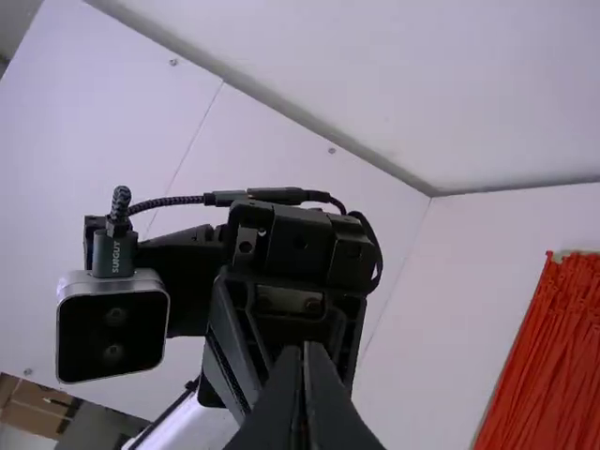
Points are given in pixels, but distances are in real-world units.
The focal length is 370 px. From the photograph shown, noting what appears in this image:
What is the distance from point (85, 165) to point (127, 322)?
754 mm

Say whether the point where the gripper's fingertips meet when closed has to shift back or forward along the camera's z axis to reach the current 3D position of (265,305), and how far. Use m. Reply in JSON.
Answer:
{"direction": "forward", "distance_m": 0.059}

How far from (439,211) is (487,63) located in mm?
481

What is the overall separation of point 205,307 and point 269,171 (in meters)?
0.709

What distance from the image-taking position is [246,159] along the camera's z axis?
86.0cm

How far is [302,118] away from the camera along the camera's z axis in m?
0.906

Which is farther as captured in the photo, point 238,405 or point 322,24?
point 322,24

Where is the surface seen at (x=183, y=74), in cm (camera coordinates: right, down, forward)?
(-26.5, -34.7, 82.1)

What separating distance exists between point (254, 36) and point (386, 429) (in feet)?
2.660

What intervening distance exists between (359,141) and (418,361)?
52.6cm

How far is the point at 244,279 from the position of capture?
155 mm

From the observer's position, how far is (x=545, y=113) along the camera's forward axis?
1.698 feet

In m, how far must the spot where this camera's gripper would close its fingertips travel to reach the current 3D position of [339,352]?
0.051

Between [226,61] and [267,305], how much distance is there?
816 mm

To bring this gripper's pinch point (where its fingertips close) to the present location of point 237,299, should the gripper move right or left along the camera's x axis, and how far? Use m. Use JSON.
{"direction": "left", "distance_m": 0.027}

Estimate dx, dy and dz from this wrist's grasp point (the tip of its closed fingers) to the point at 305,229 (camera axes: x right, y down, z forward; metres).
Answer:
(0.001, -0.035, 0.069)

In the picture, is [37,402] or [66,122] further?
[37,402]

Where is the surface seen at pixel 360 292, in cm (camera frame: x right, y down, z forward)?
(2.6, 2.9, 16.5)

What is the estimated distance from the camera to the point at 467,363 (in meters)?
0.629

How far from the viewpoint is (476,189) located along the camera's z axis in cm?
85.4

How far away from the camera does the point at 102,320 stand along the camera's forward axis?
0.488ft

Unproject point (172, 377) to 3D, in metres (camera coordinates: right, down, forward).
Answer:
(-0.288, 0.329, 0.813)

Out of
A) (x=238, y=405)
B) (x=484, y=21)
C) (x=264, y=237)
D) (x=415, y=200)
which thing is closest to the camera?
(x=238, y=405)

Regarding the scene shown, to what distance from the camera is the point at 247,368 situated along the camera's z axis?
0.407ft

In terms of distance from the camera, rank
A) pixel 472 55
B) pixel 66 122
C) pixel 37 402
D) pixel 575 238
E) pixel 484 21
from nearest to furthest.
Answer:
pixel 484 21, pixel 472 55, pixel 575 238, pixel 66 122, pixel 37 402

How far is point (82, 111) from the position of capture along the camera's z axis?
2.542 feet

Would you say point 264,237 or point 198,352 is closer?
point 264,237
